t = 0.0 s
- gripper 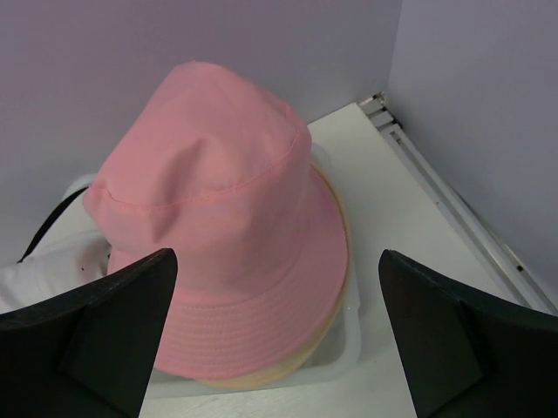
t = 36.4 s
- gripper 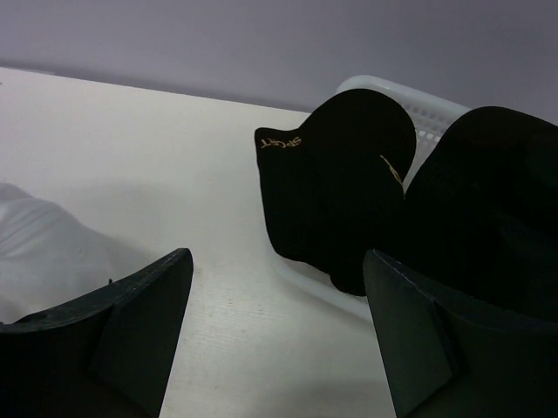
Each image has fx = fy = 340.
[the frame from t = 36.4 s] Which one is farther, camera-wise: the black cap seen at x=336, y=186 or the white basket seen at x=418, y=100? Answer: The white basket.
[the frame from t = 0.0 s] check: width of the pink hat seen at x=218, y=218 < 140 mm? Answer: Nope.
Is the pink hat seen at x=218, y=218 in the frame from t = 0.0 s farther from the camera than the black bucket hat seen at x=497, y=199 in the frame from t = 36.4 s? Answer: Nope.
